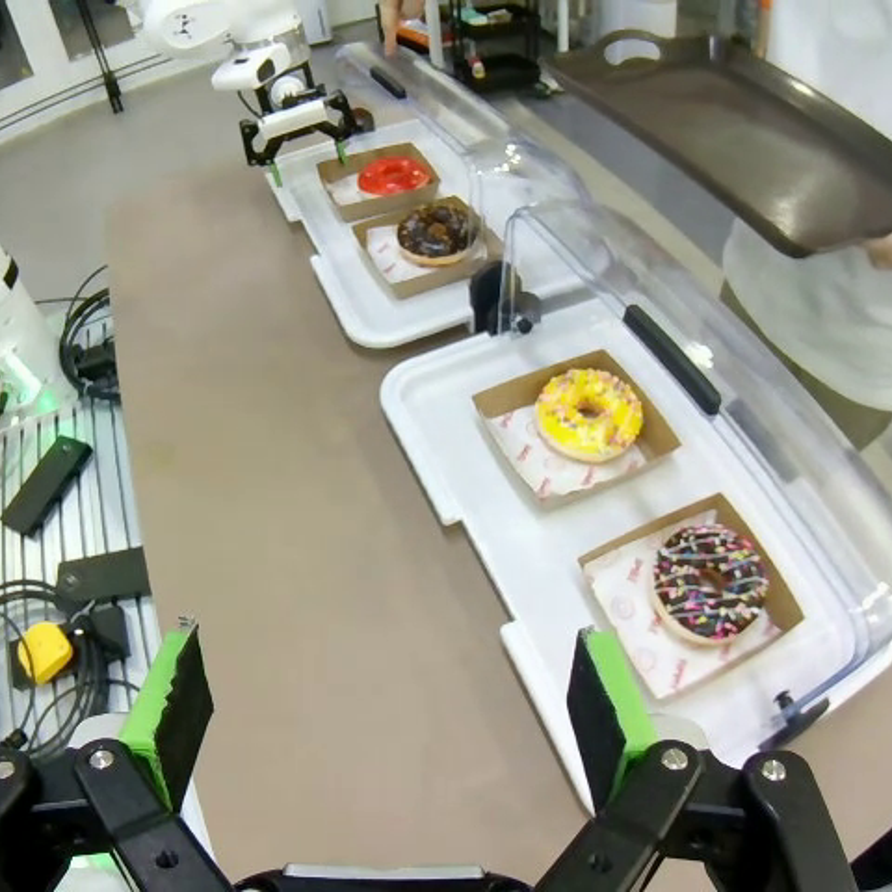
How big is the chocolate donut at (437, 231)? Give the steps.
Actual size ≈ 8.5 cm
Edge pixels: (398, 234), (471, 234)
Apparent size = 471 − 398 = 73 px
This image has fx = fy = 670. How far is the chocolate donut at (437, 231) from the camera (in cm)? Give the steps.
Depth = focal length × actual size / apparent size = 670 × 8.5 / 73 = 78.0 cm
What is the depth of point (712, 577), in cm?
44.8
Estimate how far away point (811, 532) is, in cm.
30.9
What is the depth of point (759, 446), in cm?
33.8
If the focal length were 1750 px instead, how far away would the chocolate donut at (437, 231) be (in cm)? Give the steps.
Depth = focal length × actual size / apparent size = 1750 × 8.5 / 73 = 203.8 cm
